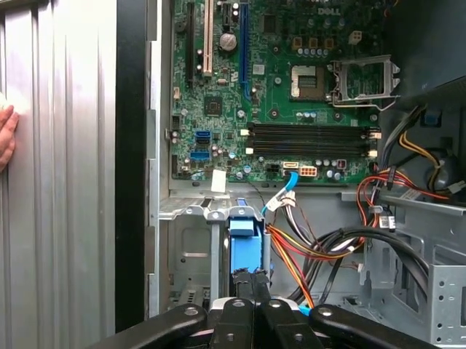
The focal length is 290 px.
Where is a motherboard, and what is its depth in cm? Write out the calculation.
Position in the image: (280, 87)
Edges: (172, 87), (389, 93)
Size in the image = √((389 − 172)² + (93 − 87)²) = 217 px
Actual size ≈ 24.4 cm
Depth = focal length × actual size / size in the image = 290 × 24.4 / 217 = 32.6 cm
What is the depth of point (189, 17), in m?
0.329
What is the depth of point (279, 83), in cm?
33.5
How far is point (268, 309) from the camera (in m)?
0.109
